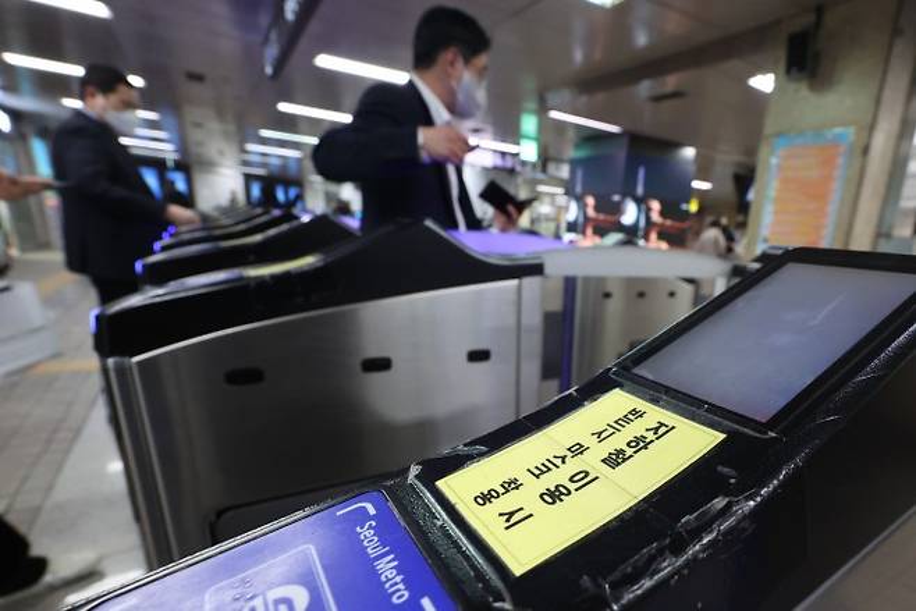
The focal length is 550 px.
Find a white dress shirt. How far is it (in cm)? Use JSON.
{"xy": [441, 120], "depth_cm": 175.4}
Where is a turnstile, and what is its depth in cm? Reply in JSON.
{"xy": [312, 375], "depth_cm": 130.3}
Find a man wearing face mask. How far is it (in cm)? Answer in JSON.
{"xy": [107, 185], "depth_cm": 226.8}
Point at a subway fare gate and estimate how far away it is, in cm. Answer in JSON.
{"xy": [245, 251], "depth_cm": 203.9}
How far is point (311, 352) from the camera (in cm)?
128.9
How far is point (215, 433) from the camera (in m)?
1.247
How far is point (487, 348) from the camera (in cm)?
144.1
